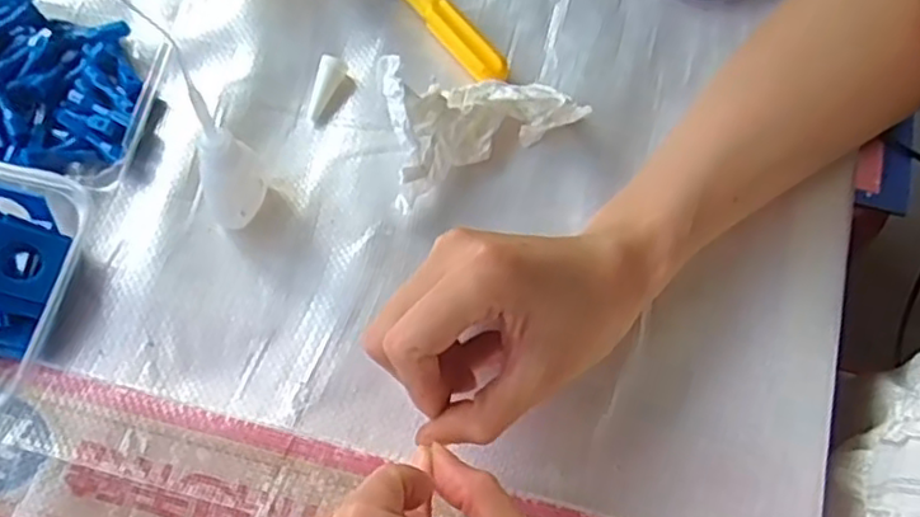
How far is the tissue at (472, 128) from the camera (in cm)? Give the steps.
Edges: (387, 112), (590, 112)
Actual size ~ 10.2 cm
Size in the image = 590 - 387 = 203 px
Focal length ~ 770 px
Depth = focal length * actual size / size in the image = 770 * 10.2 / 203 = 38.7 cm
